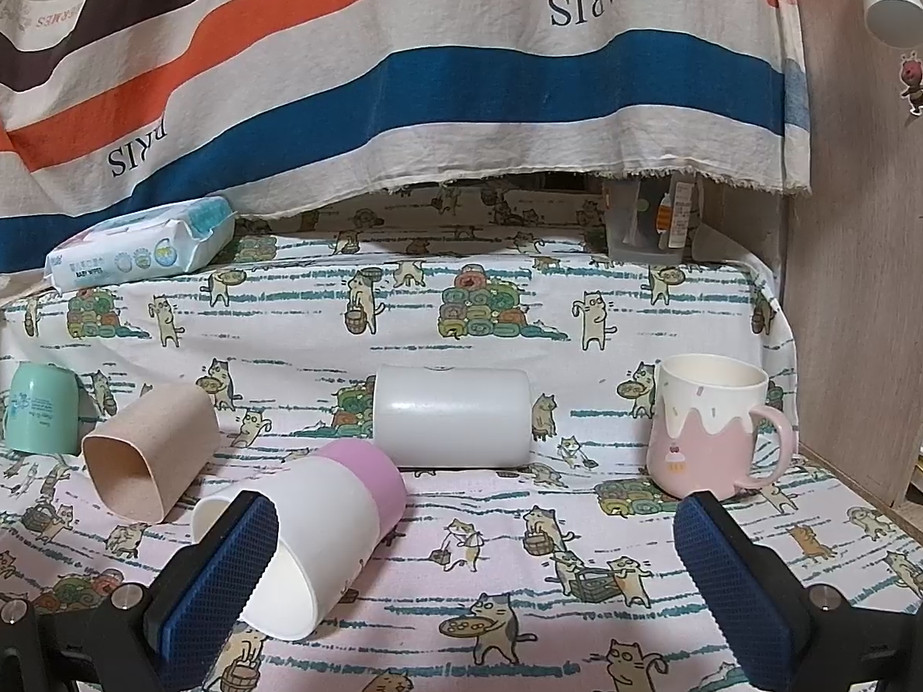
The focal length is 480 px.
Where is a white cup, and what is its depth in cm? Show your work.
Location: (431, 415)
Endpoints: (373, 416), (530, 420)
Span in the image = √((530 - 373)² + (420 - 416)²) = 157 px
True span ≈ 11.0 cm
Distance from the camera = focal length × true span / span in the image = 480 × 11.0 / 157 = 33.6 cm
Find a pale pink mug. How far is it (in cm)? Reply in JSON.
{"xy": [708, 398], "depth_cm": 28.3}
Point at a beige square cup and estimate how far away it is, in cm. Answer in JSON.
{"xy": [151, 450], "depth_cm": 25.4}
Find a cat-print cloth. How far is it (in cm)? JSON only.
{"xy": [531, 643], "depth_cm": 19.5}
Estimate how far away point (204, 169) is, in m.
0.418
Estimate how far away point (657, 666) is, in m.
0.176
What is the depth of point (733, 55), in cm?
29.5
